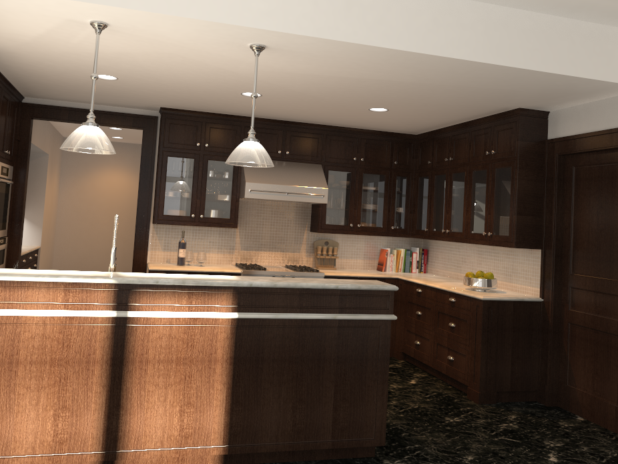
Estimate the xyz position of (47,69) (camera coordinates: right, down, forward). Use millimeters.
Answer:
(-2170, -1344, 4783)

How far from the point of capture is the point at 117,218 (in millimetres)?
3755

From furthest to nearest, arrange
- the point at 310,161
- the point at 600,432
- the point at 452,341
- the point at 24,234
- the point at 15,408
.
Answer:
the point at 24,234, the point at 310,161, the point at 452,341, the point at 600,432, the point at 15,408

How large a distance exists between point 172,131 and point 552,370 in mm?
4380

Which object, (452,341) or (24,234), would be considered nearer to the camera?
(452,341)

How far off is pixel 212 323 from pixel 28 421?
1.08m

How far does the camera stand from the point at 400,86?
466cm

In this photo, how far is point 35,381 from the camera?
10.6 ft

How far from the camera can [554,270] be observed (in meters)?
5.22

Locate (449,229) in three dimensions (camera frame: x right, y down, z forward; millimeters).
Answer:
(1503, -25, 6336)

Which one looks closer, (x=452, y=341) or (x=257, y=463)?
(x=257, y=463)

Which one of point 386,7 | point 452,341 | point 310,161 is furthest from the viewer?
point 310,161

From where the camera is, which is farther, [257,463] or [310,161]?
[310,161]

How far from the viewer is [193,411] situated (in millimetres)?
3472

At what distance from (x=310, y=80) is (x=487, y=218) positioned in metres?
2.27

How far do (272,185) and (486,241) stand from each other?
2.27 metres

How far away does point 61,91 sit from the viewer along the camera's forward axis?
5661 millimetres

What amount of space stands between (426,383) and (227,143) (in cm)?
322

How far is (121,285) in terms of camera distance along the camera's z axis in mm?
3316

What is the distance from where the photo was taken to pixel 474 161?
5920 millimetres

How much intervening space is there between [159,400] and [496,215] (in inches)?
139

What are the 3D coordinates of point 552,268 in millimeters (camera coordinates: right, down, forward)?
(2138, 317, 5227)

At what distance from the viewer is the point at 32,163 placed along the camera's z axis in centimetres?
798
